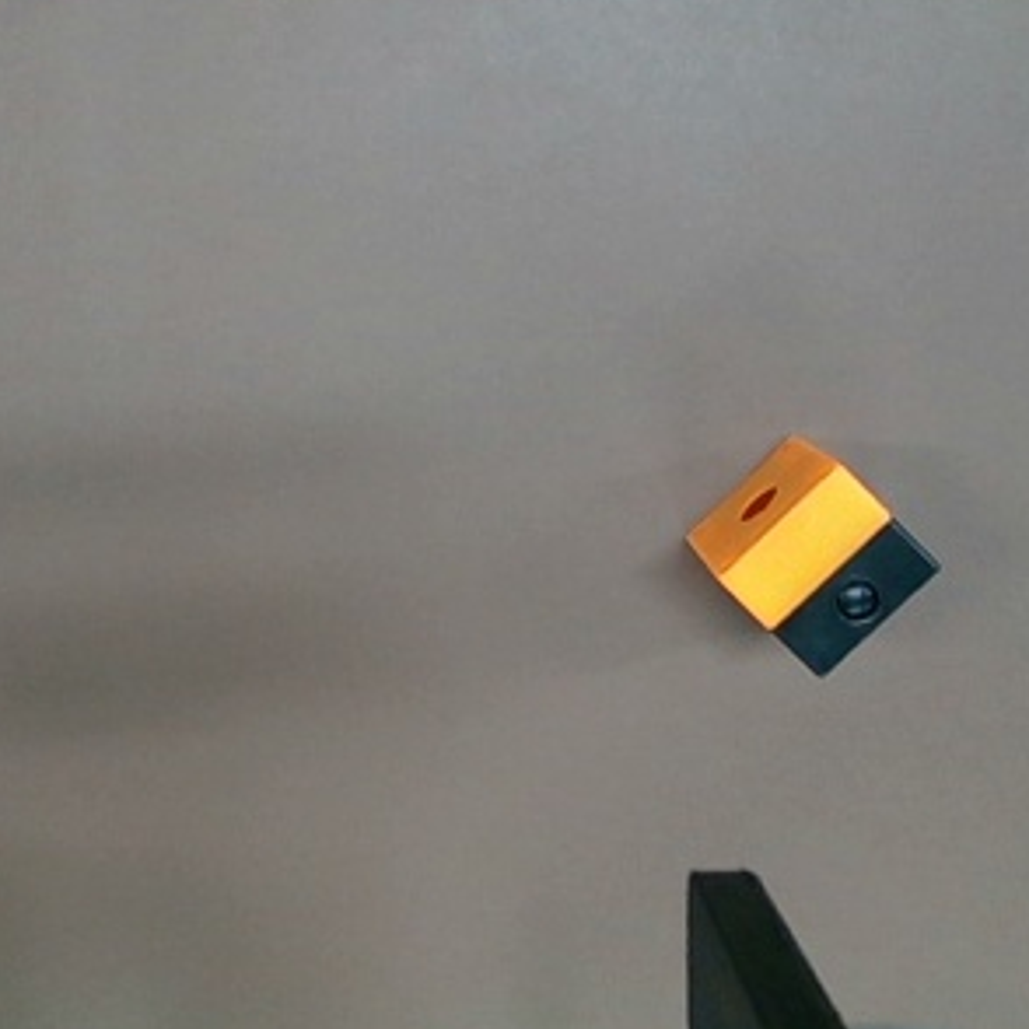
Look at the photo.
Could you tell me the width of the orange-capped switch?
Approx. 8.5 cm
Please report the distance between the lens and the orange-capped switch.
Approx. 57.4 cm
